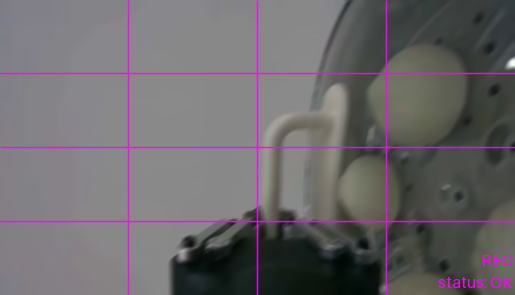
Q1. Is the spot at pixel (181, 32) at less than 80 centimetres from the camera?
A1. Yes

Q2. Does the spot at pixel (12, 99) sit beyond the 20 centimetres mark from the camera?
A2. Yes

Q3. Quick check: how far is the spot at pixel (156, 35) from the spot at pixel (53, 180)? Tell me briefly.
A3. ~35.8 centimetres

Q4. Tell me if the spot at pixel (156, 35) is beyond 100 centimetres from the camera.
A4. No

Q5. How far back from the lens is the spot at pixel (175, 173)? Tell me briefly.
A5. Close to 53.2 centimetres.

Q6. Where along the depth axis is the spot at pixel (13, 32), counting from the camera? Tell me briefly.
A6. Close to 48.9 centimetres.

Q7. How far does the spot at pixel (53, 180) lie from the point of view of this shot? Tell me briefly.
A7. Maybe 52.7 centimetres.

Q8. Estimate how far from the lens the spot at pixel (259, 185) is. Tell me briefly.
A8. 53.7 centimetres, roughly.

